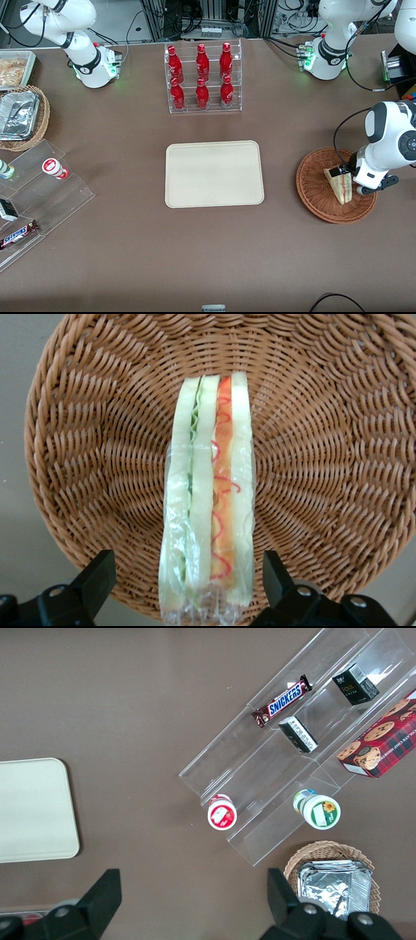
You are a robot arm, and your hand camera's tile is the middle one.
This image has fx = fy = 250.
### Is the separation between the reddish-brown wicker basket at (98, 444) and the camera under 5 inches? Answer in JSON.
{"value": false}

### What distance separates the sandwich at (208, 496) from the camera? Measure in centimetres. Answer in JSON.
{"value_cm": 13.8}

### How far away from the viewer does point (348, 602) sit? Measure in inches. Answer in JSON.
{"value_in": 3.8}

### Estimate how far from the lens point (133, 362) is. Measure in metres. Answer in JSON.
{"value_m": 0.193}

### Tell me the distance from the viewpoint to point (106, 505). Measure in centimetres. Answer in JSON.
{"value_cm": 23.2}

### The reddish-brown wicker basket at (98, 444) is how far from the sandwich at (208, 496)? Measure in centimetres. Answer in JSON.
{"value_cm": 13.0}

